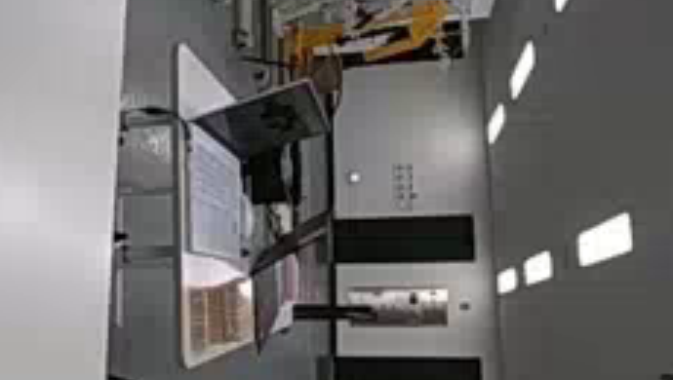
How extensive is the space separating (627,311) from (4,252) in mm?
4937

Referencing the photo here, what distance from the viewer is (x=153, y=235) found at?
8.848ft

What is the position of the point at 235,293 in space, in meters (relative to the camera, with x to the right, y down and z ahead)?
(-0.181, 0.185, 1.113)

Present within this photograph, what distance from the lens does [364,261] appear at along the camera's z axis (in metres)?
7.720

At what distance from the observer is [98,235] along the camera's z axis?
0.540 metres

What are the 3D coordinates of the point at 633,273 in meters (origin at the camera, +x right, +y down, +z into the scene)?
(1.989, 0.575, 4.617)

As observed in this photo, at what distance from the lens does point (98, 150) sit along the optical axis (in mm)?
548

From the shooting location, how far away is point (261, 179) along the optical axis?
1623 mm

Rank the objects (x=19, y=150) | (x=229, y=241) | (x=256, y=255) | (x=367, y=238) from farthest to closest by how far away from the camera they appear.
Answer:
(x=367, y=238), (x=256, y=255), (x=229, y=241), (x=19, y=150)

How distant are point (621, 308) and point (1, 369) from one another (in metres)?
5.041

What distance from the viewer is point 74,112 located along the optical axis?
0.511 meters

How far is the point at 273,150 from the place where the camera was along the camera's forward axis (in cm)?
157.7

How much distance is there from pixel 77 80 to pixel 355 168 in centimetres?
720.3

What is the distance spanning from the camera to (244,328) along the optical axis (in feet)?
3.718

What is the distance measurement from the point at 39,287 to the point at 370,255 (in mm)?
7341

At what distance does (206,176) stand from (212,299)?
0.245 m

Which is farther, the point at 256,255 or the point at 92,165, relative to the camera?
the point at 256,255

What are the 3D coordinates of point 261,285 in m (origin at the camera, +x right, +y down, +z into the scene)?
(-0.206, 0.259, 1.707)

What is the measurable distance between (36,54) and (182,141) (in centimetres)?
66.2

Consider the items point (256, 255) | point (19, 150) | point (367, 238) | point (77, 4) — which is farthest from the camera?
point (367, 238)

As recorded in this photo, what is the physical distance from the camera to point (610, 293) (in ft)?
16.579
